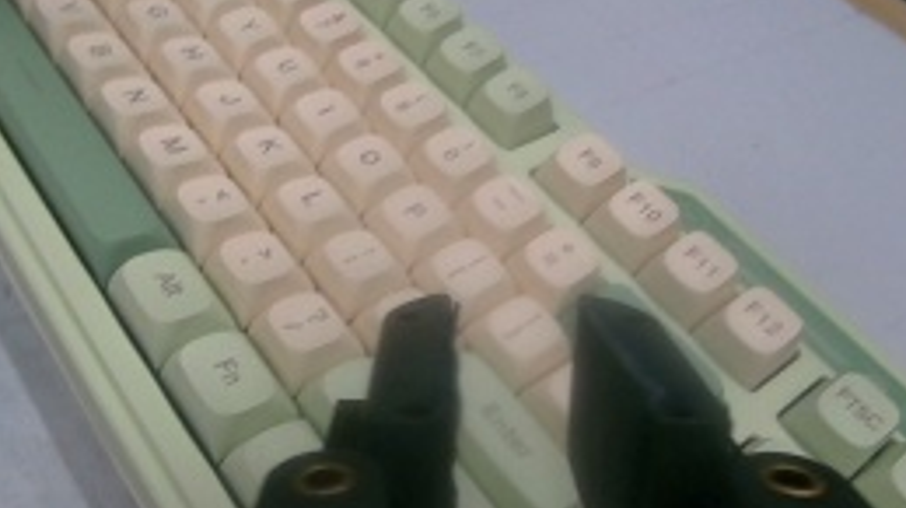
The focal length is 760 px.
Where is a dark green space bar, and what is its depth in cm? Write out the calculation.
Pixel: (113, 225)
Endpoints: (0, 129), (69, 86)
Size in pixels = √((69 - 0)² + (129 - 86)²) = 81 px
Actual size ≈ 1.8 cm
Distance = focal length × actual size / size in pixels = 760 × 1.8 / 81 = 16.9 cm
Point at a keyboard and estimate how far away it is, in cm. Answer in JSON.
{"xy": [260, 155], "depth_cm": 17.4}
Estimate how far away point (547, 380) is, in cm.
15.3
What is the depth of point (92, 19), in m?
0.191
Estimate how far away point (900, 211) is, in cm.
27.5
